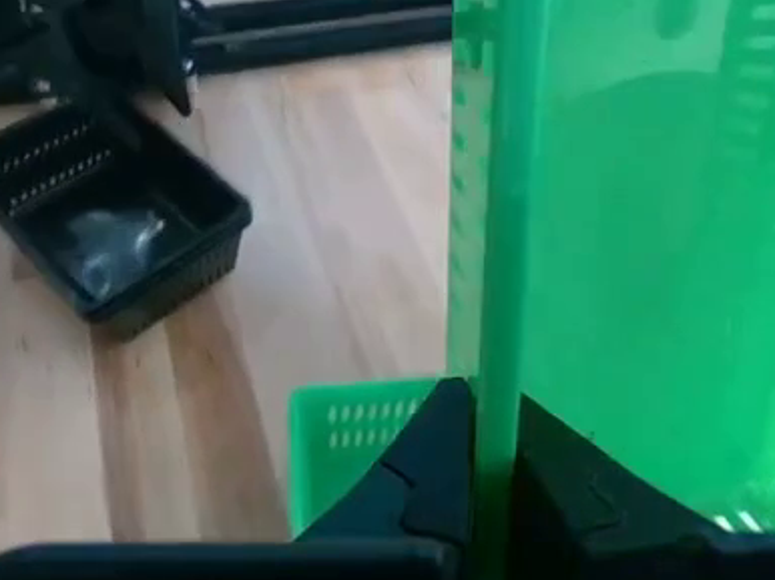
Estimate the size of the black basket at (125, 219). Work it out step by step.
Real size: about 16.4 cm
Edges: (35, 116), (195, 294)
Apparent size = sqrt((195 - 35)^2 + (294 - 116)^2) = 239 px
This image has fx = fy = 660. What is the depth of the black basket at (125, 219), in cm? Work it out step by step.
Depth = focal length * real size / apparent size = 660 * 16.4 / 239 = 45.3 cm
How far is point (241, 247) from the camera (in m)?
0.454
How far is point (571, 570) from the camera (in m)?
0.062
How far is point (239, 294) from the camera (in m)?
0.431
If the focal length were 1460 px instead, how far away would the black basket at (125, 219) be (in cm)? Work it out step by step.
Depth = focal length * real size / apparent size = 1460 * 16.4 / 239 = 100.2 cm
